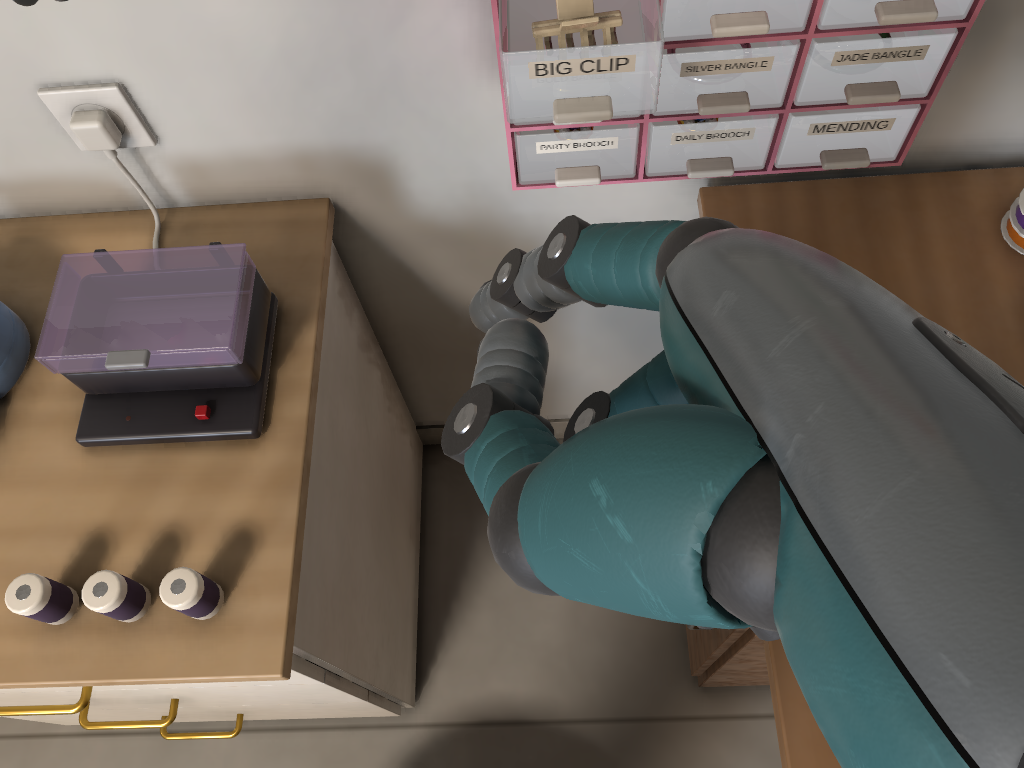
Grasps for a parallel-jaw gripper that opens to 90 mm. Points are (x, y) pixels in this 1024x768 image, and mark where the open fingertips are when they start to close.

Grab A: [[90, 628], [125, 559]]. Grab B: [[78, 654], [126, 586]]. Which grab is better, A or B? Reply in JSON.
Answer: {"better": "A", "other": "finger_hits_object"}

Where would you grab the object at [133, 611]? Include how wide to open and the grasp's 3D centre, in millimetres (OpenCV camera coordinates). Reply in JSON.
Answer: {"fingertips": [[101, 627], [135, 568]], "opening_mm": 56, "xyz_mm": [-357, 193, 748]}

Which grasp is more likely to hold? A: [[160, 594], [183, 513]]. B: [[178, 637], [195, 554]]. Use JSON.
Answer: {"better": "B", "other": "slips"}

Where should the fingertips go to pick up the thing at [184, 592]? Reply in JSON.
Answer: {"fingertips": [[175, 624], [211, 566]]}

